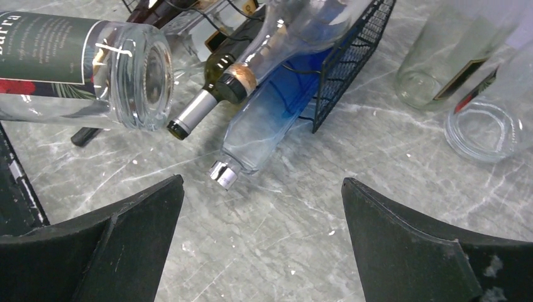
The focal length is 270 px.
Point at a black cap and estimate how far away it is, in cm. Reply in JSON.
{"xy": [228, 85], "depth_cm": 23.0}
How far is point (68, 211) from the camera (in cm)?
37.0
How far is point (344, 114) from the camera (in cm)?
40.6
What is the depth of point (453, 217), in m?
0.343
